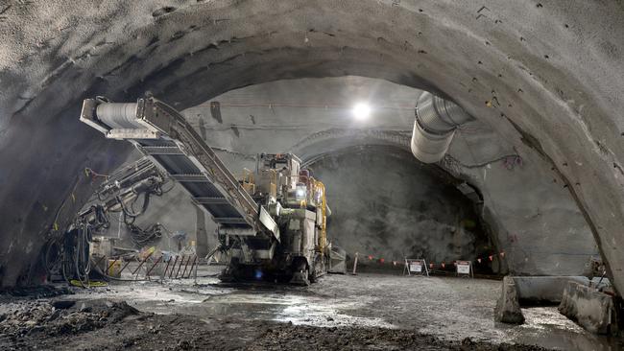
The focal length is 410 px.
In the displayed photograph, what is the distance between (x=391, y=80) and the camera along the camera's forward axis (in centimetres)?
658

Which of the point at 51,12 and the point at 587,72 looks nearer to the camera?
the point at 587,72

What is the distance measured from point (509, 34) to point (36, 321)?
594 cm

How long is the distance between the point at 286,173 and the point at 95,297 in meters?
5.95

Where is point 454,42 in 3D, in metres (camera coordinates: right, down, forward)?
(1.37, -1.28, 3.92)

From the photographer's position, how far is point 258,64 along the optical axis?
651 cm

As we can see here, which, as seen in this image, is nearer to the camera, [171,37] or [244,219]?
[171,37]

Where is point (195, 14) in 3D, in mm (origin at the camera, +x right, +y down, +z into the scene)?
(-1368, -1886, 4785)

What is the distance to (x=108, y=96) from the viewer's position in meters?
6.15

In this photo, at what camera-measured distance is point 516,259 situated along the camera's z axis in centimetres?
1546

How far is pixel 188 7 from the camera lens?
4.55 m

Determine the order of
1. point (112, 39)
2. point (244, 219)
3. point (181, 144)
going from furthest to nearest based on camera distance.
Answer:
point (244, 219) → point (181, 144) → point (112, 39)

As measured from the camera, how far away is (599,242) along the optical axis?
4.42m

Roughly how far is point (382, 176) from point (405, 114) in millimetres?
5898

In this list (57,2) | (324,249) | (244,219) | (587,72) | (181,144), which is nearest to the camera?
(587,72)

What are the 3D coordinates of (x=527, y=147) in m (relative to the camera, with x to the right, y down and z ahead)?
(2.71, -0.36, 5.13)

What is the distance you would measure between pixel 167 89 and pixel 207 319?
3.68 metres

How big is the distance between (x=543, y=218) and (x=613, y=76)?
13727 millimetres

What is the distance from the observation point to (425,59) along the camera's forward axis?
16.3 ft

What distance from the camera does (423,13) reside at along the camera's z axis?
3.69 metres

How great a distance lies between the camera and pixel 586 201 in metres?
4.21

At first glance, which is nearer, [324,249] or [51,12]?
[51,12]

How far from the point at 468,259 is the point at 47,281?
1682 cm
